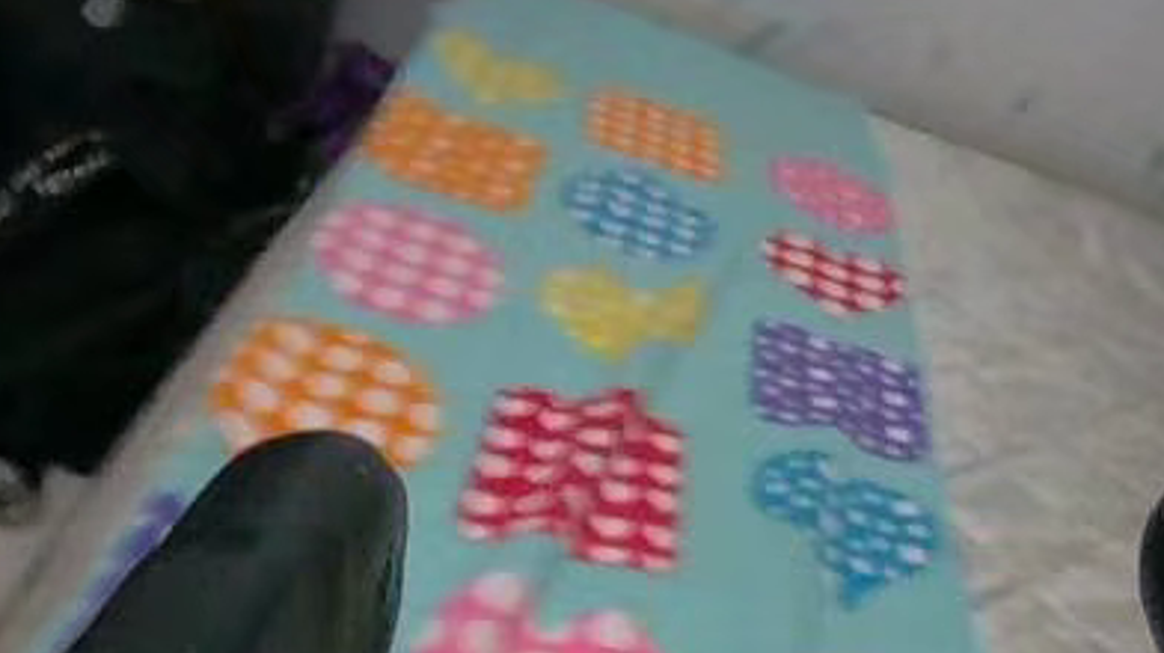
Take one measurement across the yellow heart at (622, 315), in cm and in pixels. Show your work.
Real span ≈ 11.1 cm
Edges: (545, 304), (698, 327)
Span in the image = √((698 - 545)² + (327 - 304)²) = 155 px
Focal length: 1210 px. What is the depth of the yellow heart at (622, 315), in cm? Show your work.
Depth = focal length × real span / span in the image = 1210 × 11.1 / 155 = 86.7 cm
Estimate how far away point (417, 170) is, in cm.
89.3
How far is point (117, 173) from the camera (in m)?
1.061
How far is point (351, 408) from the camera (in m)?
0.663
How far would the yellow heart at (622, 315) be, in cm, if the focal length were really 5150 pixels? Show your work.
Depth = focal length × real span / span in the image = 5150 × 11.1 / 155 = 368.8 cm
